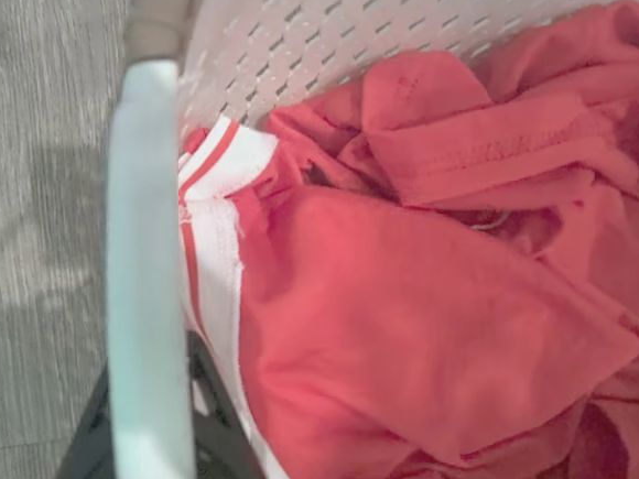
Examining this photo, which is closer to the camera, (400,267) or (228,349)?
(228,349)

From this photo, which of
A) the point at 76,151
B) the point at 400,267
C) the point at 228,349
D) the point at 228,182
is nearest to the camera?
the point at 228,349

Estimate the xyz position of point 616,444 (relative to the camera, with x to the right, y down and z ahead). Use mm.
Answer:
(114, 81, 237)

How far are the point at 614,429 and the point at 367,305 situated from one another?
11.8 cm

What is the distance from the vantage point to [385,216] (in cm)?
20.7

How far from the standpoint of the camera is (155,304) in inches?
2.53

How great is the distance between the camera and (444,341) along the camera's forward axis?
20.7 cm

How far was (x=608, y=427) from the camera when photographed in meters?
0.24

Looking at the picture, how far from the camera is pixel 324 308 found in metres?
0.19

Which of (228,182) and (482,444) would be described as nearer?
(228,182)

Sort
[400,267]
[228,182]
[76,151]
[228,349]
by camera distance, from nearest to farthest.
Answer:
[228,349] → [228,182] → [400,267] → [76,151]

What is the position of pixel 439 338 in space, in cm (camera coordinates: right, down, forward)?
(4.1, 3.5, 20.6)

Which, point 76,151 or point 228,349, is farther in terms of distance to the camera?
point 76,151

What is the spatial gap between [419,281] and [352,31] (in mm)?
87

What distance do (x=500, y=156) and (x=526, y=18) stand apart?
0.153 ft

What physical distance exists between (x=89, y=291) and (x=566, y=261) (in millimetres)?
187

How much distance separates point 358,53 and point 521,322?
11.1cm

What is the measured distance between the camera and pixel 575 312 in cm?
21.6

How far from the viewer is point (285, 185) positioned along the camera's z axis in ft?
0.67

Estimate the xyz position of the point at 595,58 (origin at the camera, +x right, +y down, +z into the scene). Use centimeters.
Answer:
(9.3, -6.2, 21.8)

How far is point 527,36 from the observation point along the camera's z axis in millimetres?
212

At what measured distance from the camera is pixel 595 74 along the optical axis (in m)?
0.22

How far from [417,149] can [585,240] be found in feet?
0.23
